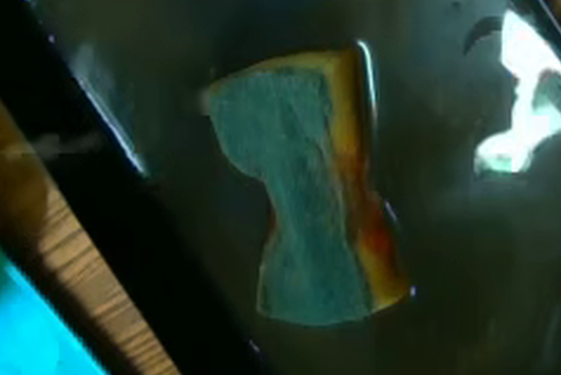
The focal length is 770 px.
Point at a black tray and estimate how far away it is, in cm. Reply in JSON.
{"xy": [552, 364], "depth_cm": 27.6}
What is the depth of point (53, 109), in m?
0.305
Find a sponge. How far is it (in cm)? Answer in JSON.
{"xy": [309, 189], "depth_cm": 26.6}
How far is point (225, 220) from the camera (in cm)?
31.2
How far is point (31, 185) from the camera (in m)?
0.351
